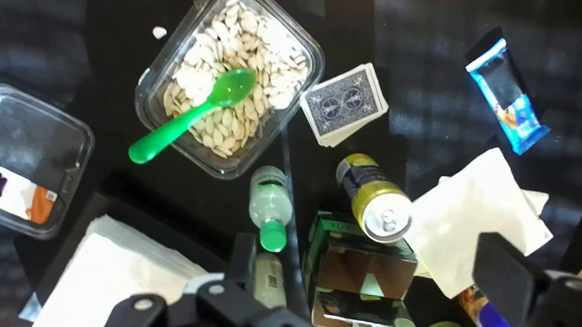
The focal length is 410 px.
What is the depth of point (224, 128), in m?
0.474
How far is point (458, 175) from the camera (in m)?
0.567
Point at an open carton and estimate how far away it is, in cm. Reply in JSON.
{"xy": [360, 275], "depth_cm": 48.7}
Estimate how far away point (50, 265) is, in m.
0.572
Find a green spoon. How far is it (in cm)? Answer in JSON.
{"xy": [182, 128], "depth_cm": 42.9}
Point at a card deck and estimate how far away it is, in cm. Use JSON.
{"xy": [346, 103], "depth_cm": 51.0}
